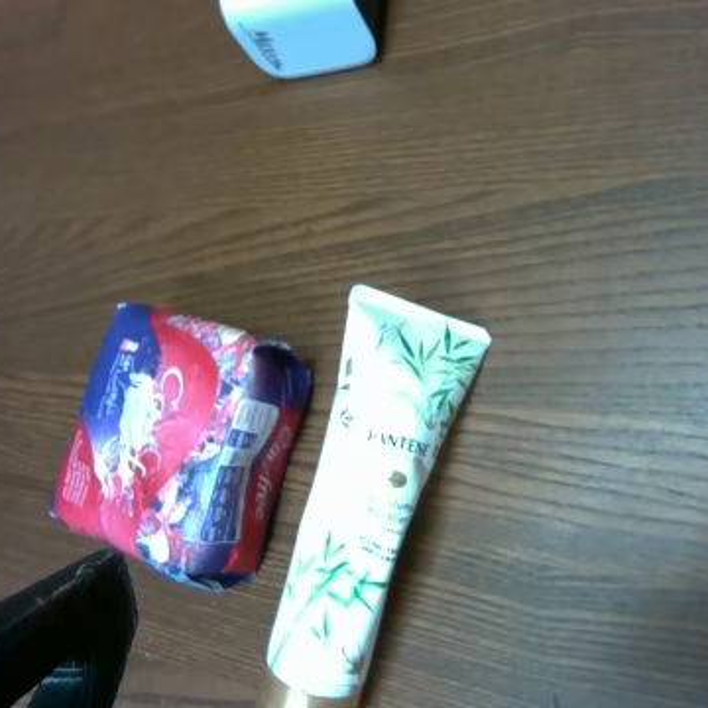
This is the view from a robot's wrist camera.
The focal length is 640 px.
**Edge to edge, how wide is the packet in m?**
About 0.119 m.

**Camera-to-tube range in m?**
About 0.304 m.

